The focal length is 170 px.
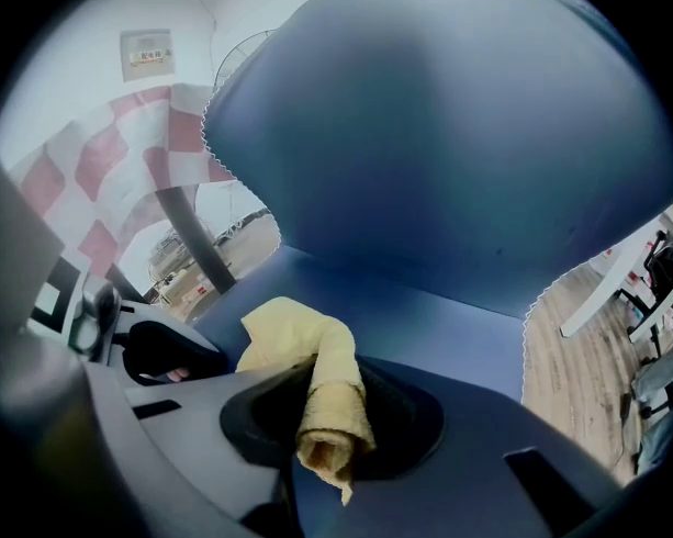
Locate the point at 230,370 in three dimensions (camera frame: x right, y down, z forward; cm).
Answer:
(-11.4, 10.8, 14.2)

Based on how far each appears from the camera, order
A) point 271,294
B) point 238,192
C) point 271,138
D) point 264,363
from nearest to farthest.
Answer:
1. point 264,363
2. point 271,138
3. point 271,294
4. point 238,192

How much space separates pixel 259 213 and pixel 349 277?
1.958m

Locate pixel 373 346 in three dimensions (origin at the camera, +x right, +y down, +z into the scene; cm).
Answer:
(3.7, 7.6, 15.2)

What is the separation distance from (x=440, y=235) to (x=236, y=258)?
1418mm

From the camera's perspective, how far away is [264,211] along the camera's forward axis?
184.0cm

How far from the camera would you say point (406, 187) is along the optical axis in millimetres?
125

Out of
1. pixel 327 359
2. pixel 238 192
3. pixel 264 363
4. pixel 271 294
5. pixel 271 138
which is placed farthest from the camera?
pixel 238 192

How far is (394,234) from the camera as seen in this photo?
16.4 cm

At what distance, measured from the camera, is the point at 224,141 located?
0.168 m

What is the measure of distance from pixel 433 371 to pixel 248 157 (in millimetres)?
322

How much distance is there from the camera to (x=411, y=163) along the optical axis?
0.110 metres

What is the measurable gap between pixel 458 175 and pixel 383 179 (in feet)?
0.198

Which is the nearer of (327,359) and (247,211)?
(327,359)

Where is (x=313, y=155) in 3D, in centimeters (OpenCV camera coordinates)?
(-2.3, -11.3, 14.6)

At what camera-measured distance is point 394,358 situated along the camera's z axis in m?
0.140

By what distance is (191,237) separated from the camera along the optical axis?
0.414 m

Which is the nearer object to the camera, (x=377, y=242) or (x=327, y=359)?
(x=327, y=359)

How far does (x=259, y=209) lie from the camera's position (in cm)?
184.0

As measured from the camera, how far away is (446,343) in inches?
5.46

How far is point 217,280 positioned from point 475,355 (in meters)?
0.688

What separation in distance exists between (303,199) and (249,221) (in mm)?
1882

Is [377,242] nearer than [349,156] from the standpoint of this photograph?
No
